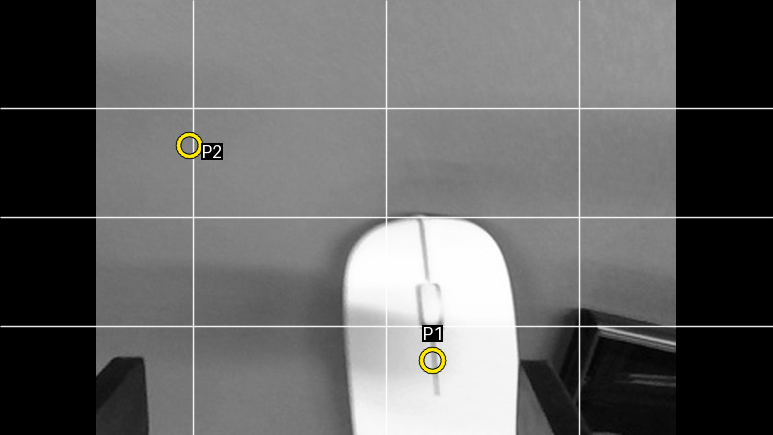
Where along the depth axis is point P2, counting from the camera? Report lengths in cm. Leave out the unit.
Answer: 21.6
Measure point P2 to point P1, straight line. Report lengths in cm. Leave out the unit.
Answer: 11.0
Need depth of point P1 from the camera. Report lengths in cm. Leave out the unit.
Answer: 21.5
